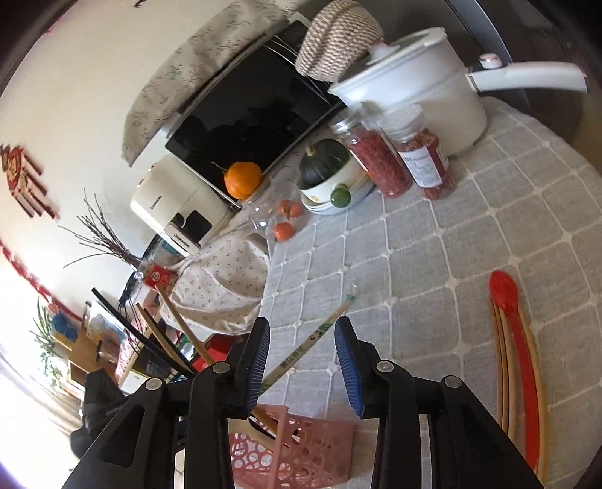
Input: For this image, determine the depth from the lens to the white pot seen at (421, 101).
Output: 21.0 centimeters or so.
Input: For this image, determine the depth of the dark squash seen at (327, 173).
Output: 37.3 centimeters or so.
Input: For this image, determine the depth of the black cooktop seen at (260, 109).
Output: 43.2 centimeters or so.
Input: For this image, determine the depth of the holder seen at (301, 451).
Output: 13.0 centimeters or so.
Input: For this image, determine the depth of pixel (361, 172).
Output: 34.2 centimeters or so.
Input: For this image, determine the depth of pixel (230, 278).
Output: 64.5 centimeters or so.
